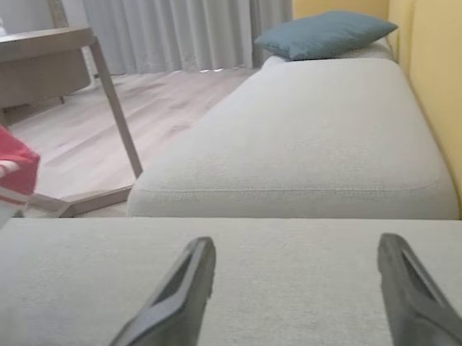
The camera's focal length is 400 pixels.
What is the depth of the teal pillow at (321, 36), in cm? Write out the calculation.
True span: about 51.0 cm
Edges: (268, 50), (385, 20)
Apparent span = sqrt((385 - 268)^2 + (50 - 20)^2) = 121 px
Distance = focal length * true span / apparent span = 400 * 51.0 / 121 = 168.6 cm
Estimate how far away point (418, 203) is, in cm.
62.1
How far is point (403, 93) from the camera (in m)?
1.068
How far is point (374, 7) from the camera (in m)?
2.568
